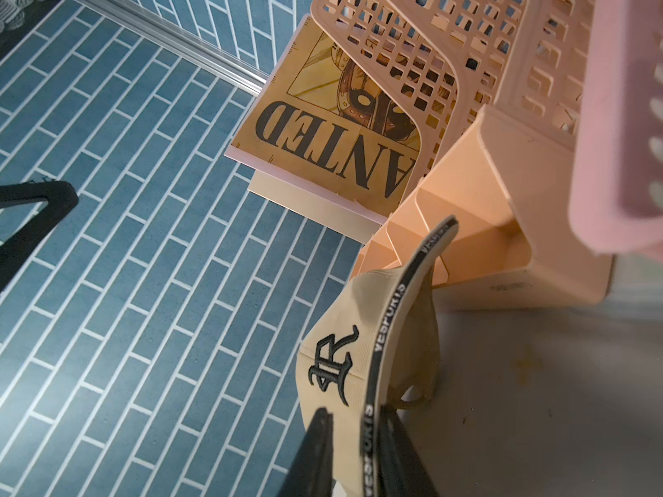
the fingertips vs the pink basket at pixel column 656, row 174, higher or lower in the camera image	Lower
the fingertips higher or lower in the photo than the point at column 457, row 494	Higher
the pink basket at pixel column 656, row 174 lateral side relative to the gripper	Right
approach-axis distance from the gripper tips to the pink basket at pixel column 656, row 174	0.6 cm
